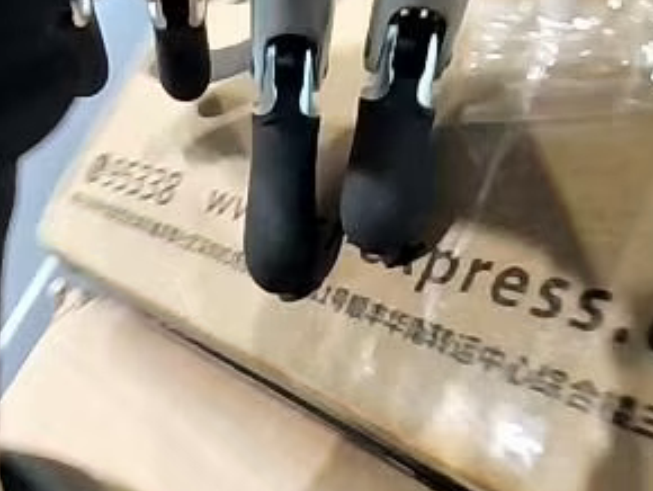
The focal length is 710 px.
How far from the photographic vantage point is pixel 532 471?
0.103 metres

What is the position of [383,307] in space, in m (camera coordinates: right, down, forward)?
(0.010, 0.011, 0.125)

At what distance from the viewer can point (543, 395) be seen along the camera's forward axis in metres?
0.105

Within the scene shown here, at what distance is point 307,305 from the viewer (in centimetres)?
13.4

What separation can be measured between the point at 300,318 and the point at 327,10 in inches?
2.28

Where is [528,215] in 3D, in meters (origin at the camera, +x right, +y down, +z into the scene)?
(0.032, -0.005, 0.117)

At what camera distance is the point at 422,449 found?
0.113 metres

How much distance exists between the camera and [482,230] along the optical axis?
0.395 ft

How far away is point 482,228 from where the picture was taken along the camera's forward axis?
12.0 cm

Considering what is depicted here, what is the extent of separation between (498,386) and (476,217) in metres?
0.028

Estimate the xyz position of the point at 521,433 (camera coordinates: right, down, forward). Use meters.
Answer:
(0.027, 0.026, 0.105)

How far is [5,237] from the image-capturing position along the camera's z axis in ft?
0.200

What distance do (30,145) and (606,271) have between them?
0.083 m

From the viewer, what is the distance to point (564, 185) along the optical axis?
11.6 cm

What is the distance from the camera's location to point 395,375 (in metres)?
0.119
